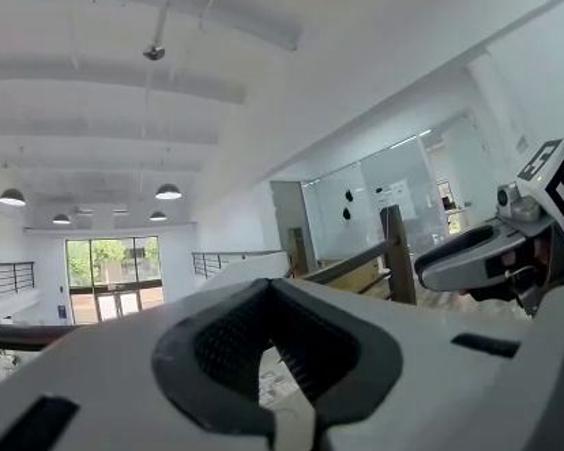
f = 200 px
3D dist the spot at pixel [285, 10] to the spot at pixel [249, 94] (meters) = 1.69
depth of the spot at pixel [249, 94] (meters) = 3.17
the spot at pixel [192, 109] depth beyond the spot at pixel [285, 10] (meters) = 1.69
